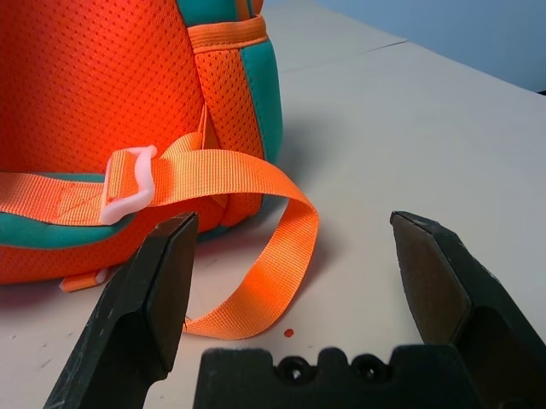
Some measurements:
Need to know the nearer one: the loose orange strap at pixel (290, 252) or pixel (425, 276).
pixel (425, 276)
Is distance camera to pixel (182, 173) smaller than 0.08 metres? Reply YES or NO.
NO.
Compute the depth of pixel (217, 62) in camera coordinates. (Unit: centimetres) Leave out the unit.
17.0
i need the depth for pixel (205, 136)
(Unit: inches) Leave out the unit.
6.9
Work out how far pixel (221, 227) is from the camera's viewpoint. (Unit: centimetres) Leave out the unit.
21.4
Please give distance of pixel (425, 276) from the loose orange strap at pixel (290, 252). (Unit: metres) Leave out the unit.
0.085
